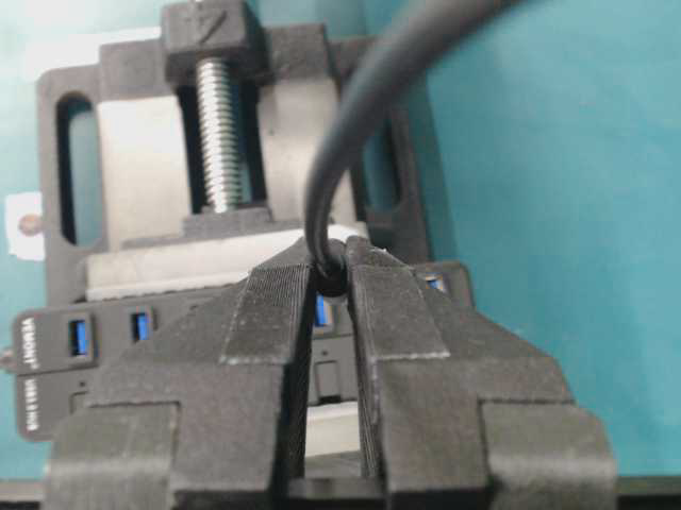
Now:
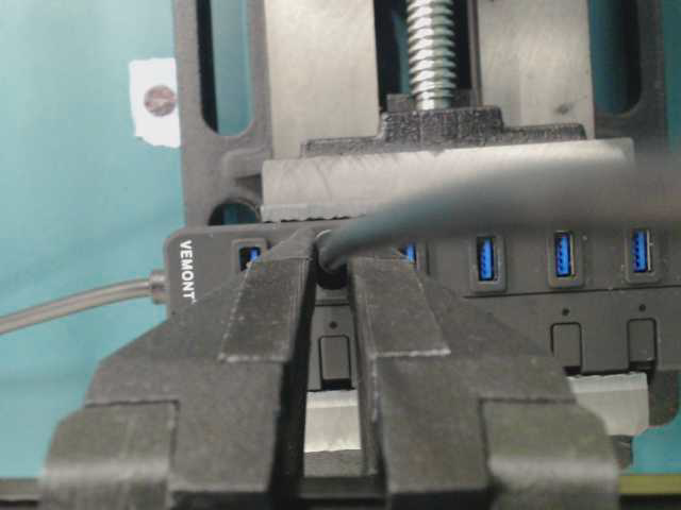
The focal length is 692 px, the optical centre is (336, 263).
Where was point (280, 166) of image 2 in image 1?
[101, 258]
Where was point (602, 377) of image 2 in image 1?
[358, 402]
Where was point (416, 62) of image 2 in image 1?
[210, 179]
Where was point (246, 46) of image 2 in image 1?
[99, 180]
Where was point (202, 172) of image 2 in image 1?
[60, 277]
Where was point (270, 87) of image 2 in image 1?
[106, 206]
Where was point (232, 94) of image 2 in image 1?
[88, 216]
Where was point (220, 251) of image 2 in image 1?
[55, 324]
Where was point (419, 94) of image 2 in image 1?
[213, 202]
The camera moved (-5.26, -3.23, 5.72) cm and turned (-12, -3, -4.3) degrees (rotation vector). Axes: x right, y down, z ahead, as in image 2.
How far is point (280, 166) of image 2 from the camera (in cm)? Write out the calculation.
Match in image 1: (101, 258)
Lens distortion: small
Corrected for the turn = (101, 258) rotated by (12, 3, 4.3) degrees = (142, 95)
Shift in x = 142 - 280 = -138 px
Pixels from centre = 142 - 336 = -194 px
Depth = (focal length * move right - pixels from centre * move ahead) / shift = (692 * (-5.26) - (-194) * 5.72) / (-138) = (-3639.92 - (-1109.68)) / (-138) = -2530.24 / (-138) = 18.3 cm
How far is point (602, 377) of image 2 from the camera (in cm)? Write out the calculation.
Match in image 1: (358, 402)
Lens distortion: small
Corrected for the turn = (358, 402) rotated by (12, 3, 4.3) degrees = (389, 258)
Shift in x = 389 - 602 = -213 px
Pixels from centre = 389 - 336 = 53 px
Depth = (focal length * move right - pixels from centre * move ahead) / shift = (692 * (-5.26) - 53 * 5.72) / (-213) = (-3639.92 - 303.16) / (-213) = -3943.08 / (-213) = 18.5 cm
